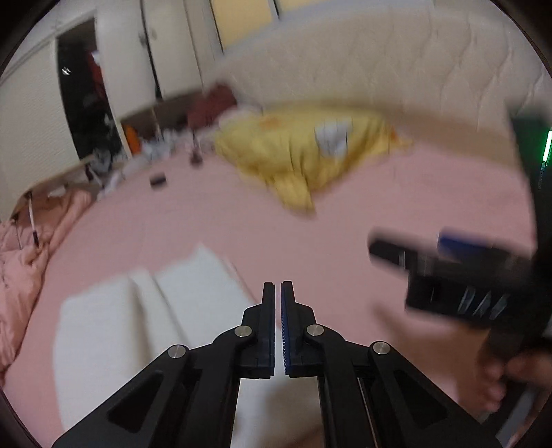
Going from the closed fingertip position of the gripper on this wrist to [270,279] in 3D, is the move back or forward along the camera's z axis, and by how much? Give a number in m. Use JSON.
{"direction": "forward", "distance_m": 0.130}

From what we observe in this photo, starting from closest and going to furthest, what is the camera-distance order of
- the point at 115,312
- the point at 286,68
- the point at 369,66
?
the point at 115,312 < the point at 369,66 < the point at 286,68

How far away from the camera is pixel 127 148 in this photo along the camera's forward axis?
42.21 inches

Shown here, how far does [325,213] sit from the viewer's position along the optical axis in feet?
1.129

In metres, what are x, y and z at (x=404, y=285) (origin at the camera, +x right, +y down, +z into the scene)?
(0.146, 0.058, 0.207)

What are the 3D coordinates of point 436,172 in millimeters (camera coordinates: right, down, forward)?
(344, -132, 345)

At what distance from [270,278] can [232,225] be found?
0.495 feet

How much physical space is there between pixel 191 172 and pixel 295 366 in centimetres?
75.4

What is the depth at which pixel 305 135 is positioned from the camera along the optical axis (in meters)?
0.371

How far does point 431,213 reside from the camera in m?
0.276

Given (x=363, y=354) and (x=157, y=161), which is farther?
(x=157, y=161)

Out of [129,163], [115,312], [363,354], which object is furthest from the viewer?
[129,163]

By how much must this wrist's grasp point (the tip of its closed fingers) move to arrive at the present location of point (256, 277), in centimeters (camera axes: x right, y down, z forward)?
(-2.5, 2.0, 13.9)

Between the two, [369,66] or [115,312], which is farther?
[369,66]

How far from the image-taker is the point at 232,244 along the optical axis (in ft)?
1.087

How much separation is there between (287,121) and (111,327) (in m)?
0.598

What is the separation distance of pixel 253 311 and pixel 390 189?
14.08 inches

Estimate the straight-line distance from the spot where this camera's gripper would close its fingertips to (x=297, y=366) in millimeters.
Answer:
68

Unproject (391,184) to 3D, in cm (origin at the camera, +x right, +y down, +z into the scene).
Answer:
(22.1, -9.6, 35.7)

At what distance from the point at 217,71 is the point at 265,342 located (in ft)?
4.620

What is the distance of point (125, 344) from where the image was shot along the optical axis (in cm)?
18.6

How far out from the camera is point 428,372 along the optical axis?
0.125 metres

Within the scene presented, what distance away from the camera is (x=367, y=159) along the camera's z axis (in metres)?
0.428

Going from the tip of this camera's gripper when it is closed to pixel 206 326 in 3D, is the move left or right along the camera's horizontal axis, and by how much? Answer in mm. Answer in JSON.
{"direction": "left", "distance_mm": 70}

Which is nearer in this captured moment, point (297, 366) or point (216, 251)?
point (297, 366)

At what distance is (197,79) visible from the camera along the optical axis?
1116 mm

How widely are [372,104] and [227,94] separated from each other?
2.560 feet
